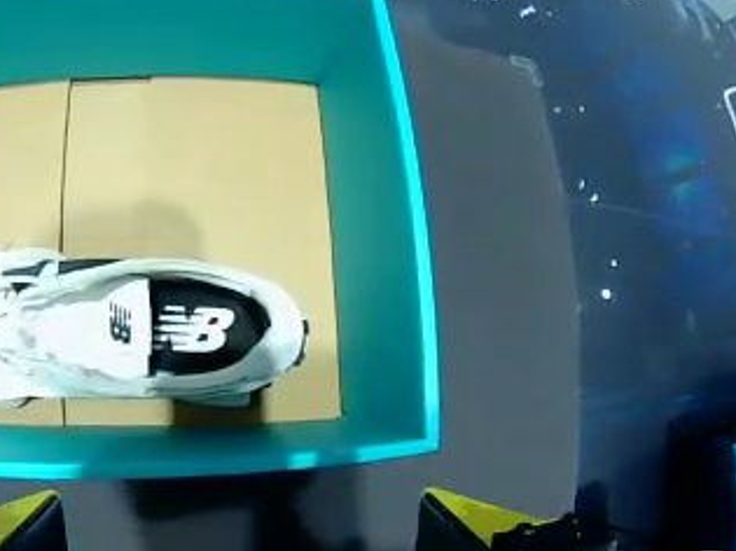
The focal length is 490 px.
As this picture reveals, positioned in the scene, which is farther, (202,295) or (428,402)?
(202,295)

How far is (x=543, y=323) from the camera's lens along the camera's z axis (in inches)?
18.89

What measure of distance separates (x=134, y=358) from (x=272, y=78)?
270mm

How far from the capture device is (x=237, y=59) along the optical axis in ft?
1.19

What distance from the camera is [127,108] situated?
351mm

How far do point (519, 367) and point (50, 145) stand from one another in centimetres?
45.6

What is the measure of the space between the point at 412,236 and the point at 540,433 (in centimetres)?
29.3

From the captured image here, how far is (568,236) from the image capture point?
1.694 feet

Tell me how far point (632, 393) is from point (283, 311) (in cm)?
149.5

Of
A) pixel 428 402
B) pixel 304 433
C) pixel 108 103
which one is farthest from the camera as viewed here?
pixel 108 103

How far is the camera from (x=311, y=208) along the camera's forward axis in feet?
1.30

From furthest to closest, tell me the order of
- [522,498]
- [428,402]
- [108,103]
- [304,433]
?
[522,498] > [108,103] > [304,433] > [428,402]

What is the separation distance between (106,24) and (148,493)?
13.67 inches

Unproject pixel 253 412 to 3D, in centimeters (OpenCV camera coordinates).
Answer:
(-8.3, 10.1, 35.1)

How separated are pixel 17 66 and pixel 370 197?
29.4 centimetres

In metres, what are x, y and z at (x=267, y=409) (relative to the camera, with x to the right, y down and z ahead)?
(-0.073, 0.100, 0.355)

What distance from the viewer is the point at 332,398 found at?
376mm

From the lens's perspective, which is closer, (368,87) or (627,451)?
(368,87)

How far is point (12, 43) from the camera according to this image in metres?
0.27

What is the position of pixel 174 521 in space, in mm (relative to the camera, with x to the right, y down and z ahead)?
(-137, 184, 316)

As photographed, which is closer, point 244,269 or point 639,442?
point 244,269

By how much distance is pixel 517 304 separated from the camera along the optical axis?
470 millimetres

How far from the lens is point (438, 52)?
0.49 m
